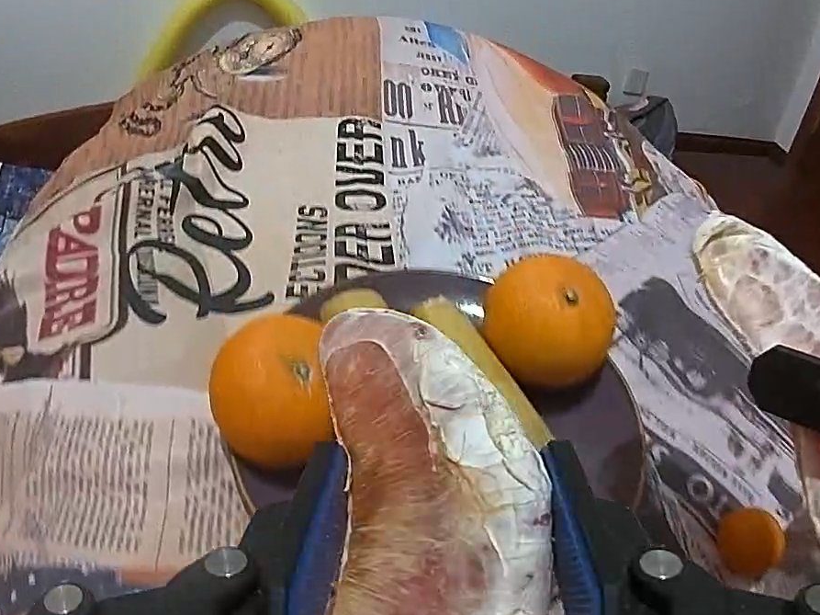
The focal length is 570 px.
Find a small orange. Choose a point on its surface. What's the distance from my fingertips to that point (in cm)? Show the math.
Where the fingertips would meet: at (445, 461), depth: about 13.1 cm
Small orange: at (269, 403), depth: about 20.7 cm
Forward = object depth - fingertip depth = 20.7 - 13.1 = 7.6 cm
Right of the fingertips: about -6.8 cm
Down from the fingertips: about -0.1 cm
Straight-line distance = sqrt(forward^2 + right^2 + down^2) = sqrt(7.6^2 + (-6.8)^2 + (-0.1)^2) = 10.2 cm
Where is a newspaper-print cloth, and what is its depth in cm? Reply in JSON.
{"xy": [295, 162], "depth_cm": 45.9}
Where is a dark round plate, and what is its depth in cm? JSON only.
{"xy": [595, 415], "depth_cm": 27.4}
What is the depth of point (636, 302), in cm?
34.3
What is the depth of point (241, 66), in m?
0.530
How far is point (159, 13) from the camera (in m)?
1.120
